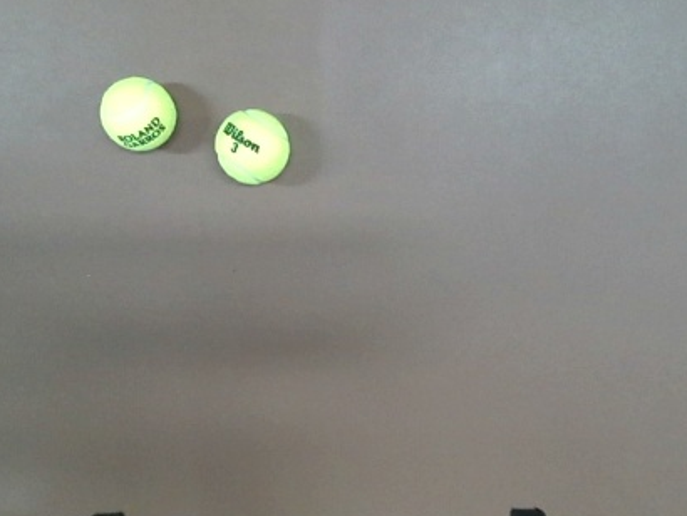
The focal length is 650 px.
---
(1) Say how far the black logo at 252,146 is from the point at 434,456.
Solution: roughly 0.379 metres
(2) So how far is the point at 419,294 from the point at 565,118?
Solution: ~0.221 metres
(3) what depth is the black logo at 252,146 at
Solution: I'd estimate 0.594 metres.
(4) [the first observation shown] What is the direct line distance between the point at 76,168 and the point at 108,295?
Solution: About 0.137 metres, straight-line.
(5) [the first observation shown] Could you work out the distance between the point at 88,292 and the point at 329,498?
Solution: About 0.349 metres.
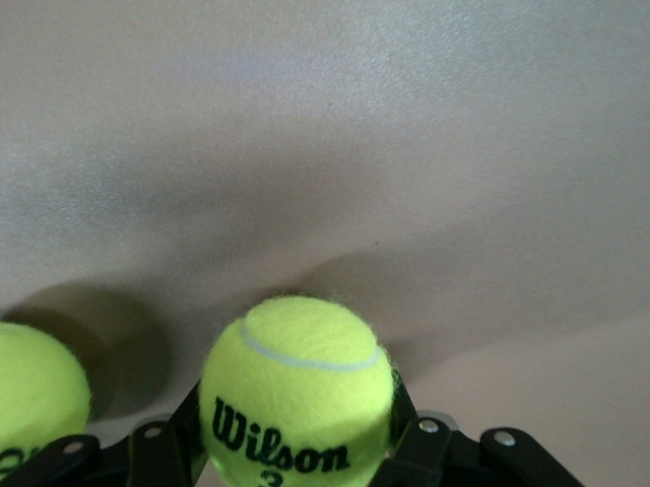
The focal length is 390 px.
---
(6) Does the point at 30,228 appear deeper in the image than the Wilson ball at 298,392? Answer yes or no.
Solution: yes
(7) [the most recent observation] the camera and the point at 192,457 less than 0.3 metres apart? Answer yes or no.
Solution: yes
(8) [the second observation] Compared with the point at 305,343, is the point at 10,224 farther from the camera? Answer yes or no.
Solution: yes
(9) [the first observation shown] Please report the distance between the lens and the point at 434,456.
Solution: That's 0.695 metres.
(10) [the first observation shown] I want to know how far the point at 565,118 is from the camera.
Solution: I'd estimate 0.614 metres.
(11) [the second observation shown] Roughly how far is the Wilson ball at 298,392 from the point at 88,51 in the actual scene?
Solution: Approximately 0.137 metres.
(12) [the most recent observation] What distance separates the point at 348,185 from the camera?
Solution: 0.157 metres.
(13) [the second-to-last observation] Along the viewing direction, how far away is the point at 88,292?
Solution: 0.704 metres, roughly.
